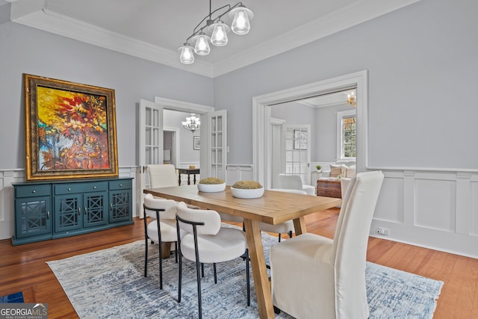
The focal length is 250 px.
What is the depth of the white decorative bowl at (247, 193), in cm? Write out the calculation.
Opposite edges: (231, 192), (264, 193)
Physical size ≈ 27.2 cm
Size in the image = sqrt((264 - 231)^2 + (193 - 192)^2) = 33 px
Depth = focal length * physical size / size in the image = 250 * 27.2 / 33 = 206.1 cm
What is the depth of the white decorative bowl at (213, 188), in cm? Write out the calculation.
Opposite edges: (197, 188), (225, 187)
Physical size ≈ 27.1 cm
Size in the image = sqrt((225 - 197)^2 + (188 - 187)^2) = 28 px
Depth = focal length * physical size / size in the image = 250 * 27.1 / 28 = 242.0 cm
